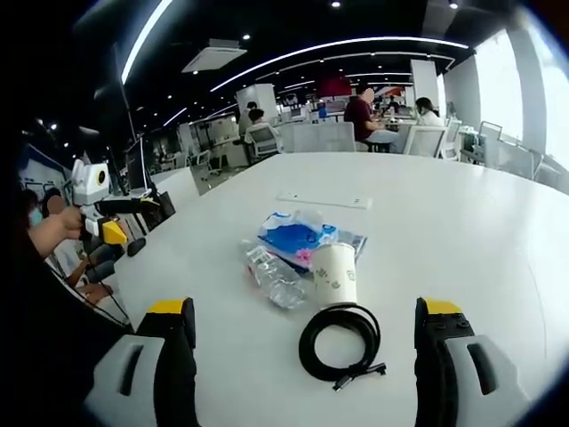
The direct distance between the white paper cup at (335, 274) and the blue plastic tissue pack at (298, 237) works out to 5 in.
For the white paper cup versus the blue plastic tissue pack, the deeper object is the blue plastic tissue pack.
